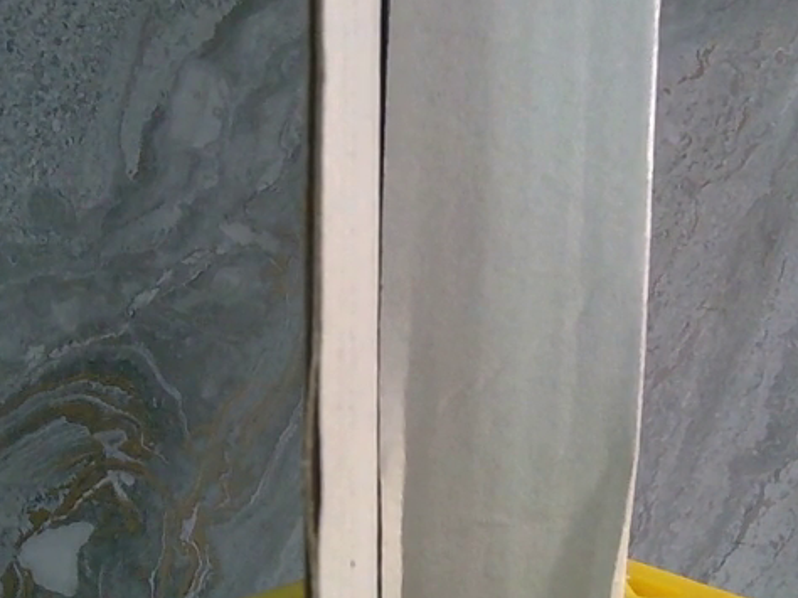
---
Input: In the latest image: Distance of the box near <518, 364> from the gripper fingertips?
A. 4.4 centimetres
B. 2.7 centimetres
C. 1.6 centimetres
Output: A
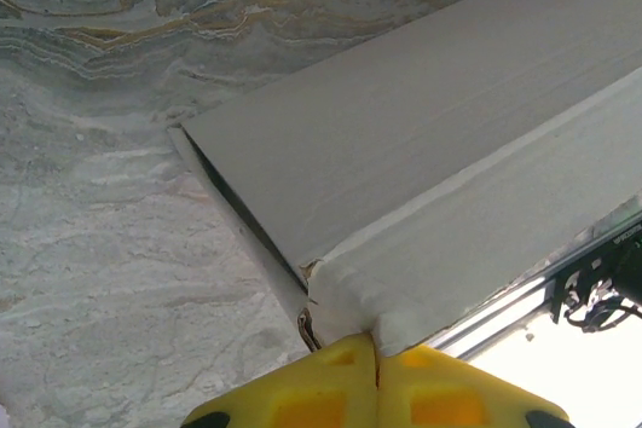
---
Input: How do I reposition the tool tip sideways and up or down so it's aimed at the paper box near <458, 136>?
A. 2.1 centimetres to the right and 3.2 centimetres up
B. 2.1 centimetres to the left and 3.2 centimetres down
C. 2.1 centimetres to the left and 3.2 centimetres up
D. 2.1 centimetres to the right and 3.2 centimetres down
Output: A
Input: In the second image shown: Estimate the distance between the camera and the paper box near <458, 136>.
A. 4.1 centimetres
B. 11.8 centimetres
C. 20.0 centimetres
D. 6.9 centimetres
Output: B
